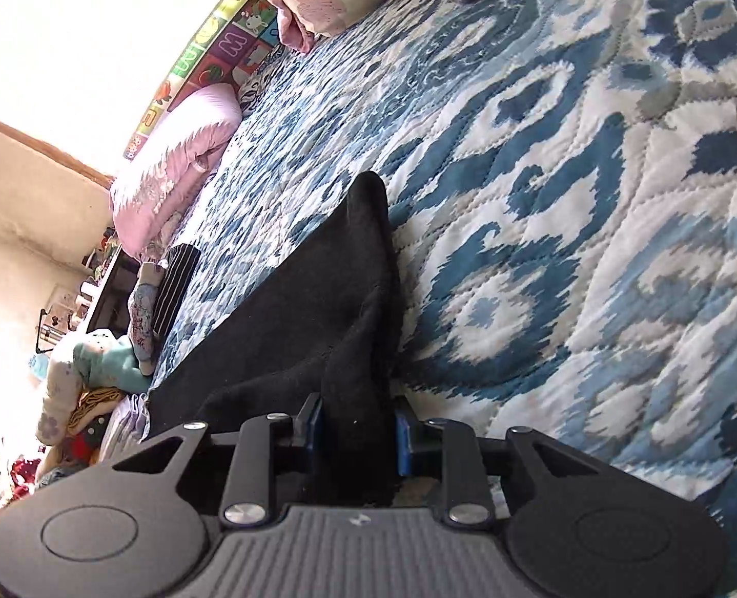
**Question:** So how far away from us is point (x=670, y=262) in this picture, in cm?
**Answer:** 9.7 cm

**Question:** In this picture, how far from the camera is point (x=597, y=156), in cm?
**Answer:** 13.4 cm

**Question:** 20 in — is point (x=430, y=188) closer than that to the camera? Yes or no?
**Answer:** yes

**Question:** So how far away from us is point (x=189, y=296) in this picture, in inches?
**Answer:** 22.2 in

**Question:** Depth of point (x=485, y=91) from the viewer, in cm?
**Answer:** 21.9 cm

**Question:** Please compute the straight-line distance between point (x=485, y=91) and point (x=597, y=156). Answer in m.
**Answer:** 0.116 m

